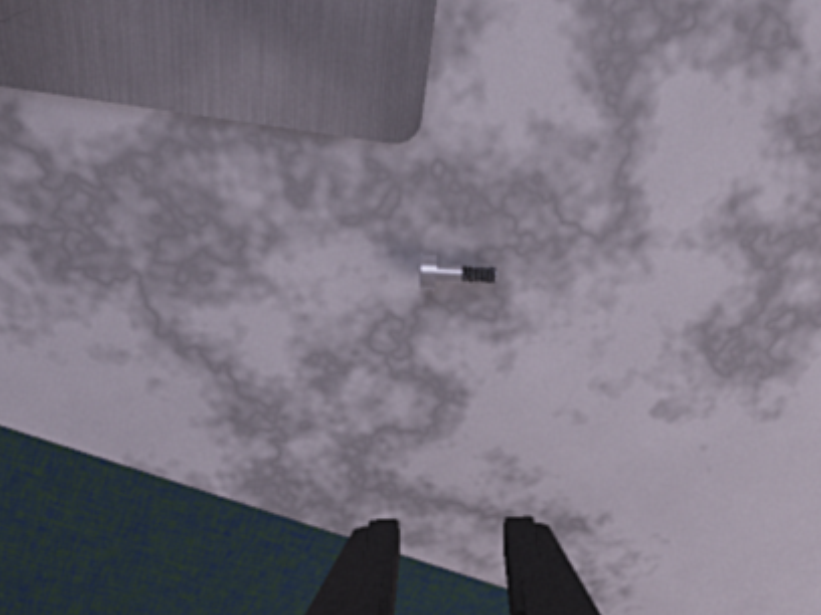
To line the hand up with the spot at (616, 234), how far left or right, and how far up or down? Needs 2.9 inches right and 0.5 inches up to point at the spot at (616, 234).
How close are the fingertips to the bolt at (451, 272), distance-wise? About 5.5 inches from the bolt at (451, 272).
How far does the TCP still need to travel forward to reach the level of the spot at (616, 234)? I'd say 6.0 inches.
